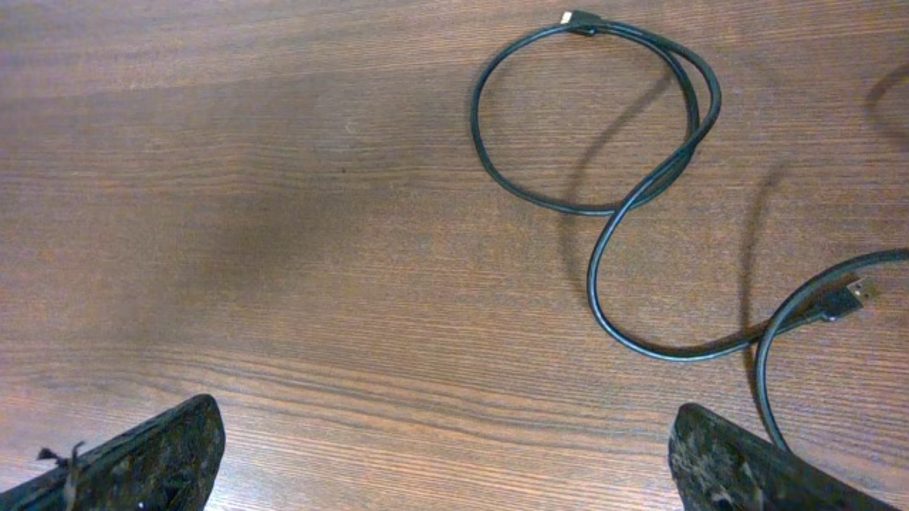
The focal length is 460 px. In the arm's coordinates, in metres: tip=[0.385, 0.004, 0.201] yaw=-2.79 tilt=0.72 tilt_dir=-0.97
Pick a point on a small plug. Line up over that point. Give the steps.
Small plug: pixel (850, 297)
Where the gripper would land: (521, 394)
Gap right in the picture ≈ 0.187 m
Gap up in the picture ≈ 0.054 m
Picture right, in the arm's axes = (cos(yaw), sin(yaw)) = (cos(-2.79), sin(-2.79)) = (-0.939, -0.344)
Picture up, in the arm's axes = (-sin(yaw), cos(yaw)) = (0.344, -0.939)
Move = gap right * picture right + gap up * picture up = 0.187 * (-0.939, -0.344) + 0.054 * (0.344, -0.939) = (-0.157, -0.115) m
Goal = tip + move = (0.385, 0.004) + (-0.157, -0.115) = (0.228, -0.111) m
Distance to move = sqrt((-0.157)^2 + (-0.115)^2) = 0.195 m
Lined up to begin with (within 0.02 m)? 0.195 >= 0.02, so no
